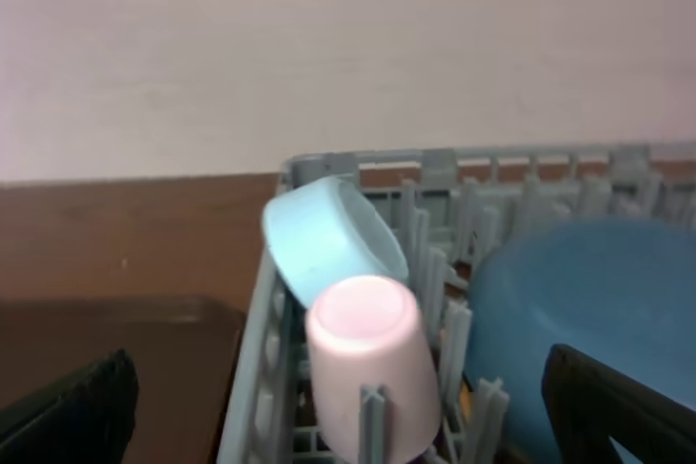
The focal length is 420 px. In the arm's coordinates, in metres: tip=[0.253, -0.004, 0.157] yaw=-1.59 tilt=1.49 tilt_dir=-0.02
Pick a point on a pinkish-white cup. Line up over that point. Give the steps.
Pinkish-white cup: pixel (366, 348)
Going straight down, the gripper lands: below the picture
Error right in the picture ≈ 0.013 m
Error up in the picture ≈ 0.073 m
Picture right, in the arm's axes = (cos(yaw), sin(yaw)) = (cos(-1.59), sin(-1.59)) = (-0.019, -1.000)
Picture up, in the arm's axes = (-sin(yaw), cos(yaw)) = (1.000, -0.019)
Move = error right · picture right + error up · picture up = 0.013 · (-0.019, -1.000) + 0.073 · (1.000, -0.019) = (0.073, -0.014) m
Target = tip + move = (0.253, -0.004) + (0.073, -0.014) = (0.326, -0.018) m
Length of the move = √(0.073² + (-0.014)²) = 0.074 m
Lined up to begin with (within 0.02 m)? 0.074 ≥ 0.02, so no
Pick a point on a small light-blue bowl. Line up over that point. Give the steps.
Small light-blue bowl: pixel (334, 232)
Going straight down, the gripper lands: below the picture
Error right in the picture ≈ -0.001 m
Error up in the picture ≈ 0.153 m
Picture right, in the arm's axes = (cos(yaw), sin(yaw)) = (cos(-1.59), sin(-1.59)) = (-0.019, -1.000)
Picture up, in the arm's axes = (-sin(yaw), cos(yaw)) = (1.000, -0.019)
Move = error right · picture right + error up · picture up = -0.001 · (-0.019, -1.000) + 0.153 · (1.000, -0.019) = (0.153, -0.002) m
Target = tip + move = (0.253, -0.004) + (0.153, -0.002) = (0.406, -0.006) m
Length of the move = √(0.153² + (-0.002)²) = 0.153 m
Lined up to begin with (within 0.02 m)? 0.153 ≥ 0.02, so no
